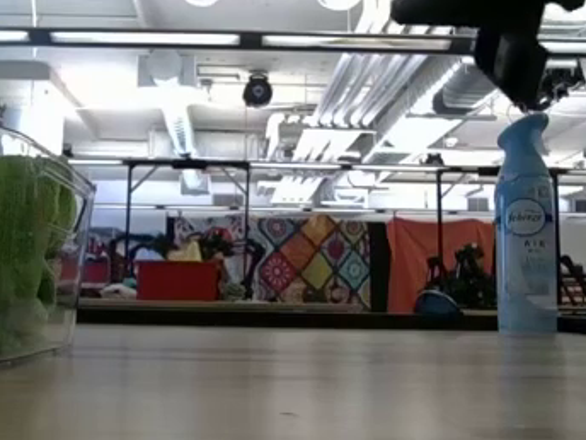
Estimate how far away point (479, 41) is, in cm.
39.6
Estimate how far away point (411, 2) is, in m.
0.31
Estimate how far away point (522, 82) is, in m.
0.36
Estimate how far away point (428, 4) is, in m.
0.31
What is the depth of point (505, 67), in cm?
38.2
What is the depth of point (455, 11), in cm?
31.4
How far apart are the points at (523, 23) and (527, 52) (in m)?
0.06
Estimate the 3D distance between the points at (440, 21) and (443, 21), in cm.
0.2
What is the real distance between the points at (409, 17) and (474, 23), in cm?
3.8
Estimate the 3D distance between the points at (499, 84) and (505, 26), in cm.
7.1
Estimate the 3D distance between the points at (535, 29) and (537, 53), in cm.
2.1
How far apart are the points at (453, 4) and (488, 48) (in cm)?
10.5
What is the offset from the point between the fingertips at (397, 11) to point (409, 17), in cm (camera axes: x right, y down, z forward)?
0.6, 0.5, -0.2
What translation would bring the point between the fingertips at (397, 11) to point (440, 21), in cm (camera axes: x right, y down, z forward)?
2.4, 0.6, -0.1
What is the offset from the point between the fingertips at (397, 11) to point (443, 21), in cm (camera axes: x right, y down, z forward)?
2.6, 0.6, -0.1
